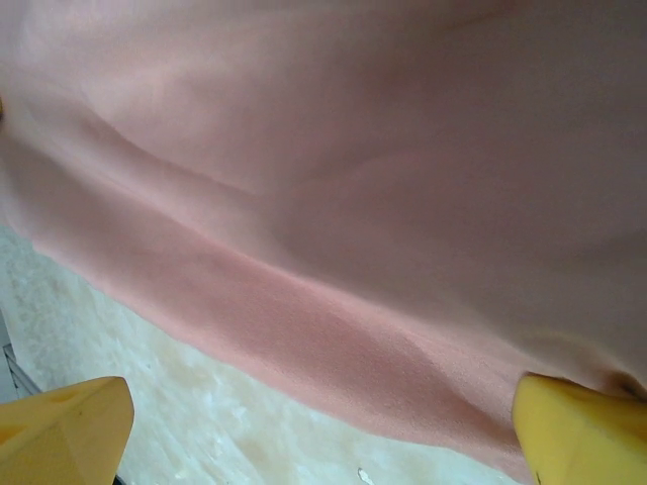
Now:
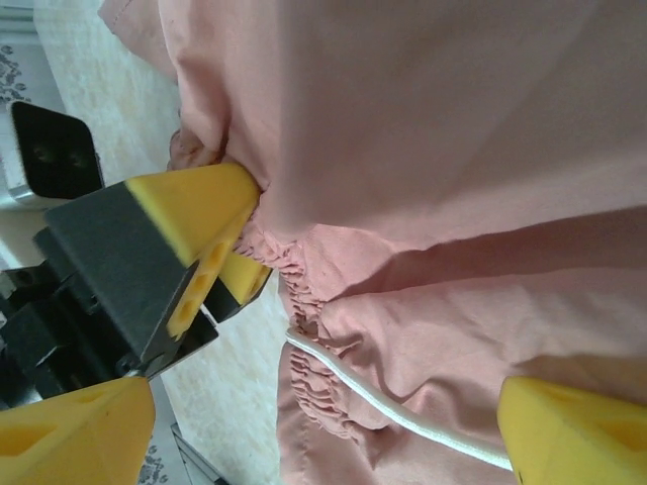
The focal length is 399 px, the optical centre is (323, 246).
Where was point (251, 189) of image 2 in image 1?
moved
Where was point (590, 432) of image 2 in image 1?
on the gripper
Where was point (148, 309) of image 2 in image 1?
out of view
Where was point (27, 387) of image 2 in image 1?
out of view
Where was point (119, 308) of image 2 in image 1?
out of view
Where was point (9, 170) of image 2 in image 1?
out of view
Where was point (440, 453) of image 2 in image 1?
out of view
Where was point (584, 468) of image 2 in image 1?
on the gripper
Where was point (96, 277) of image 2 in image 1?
out of view
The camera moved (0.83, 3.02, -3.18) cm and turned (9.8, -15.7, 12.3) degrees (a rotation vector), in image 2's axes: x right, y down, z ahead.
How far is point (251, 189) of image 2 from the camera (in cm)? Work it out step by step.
In image 1: it moved, so can't triangulate
Estimated depth ≈ 14.2 cm
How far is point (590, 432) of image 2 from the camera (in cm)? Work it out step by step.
In image 1: it moves with the camera, so can't triangulate
Estimated depth ≈ 6.5 cm
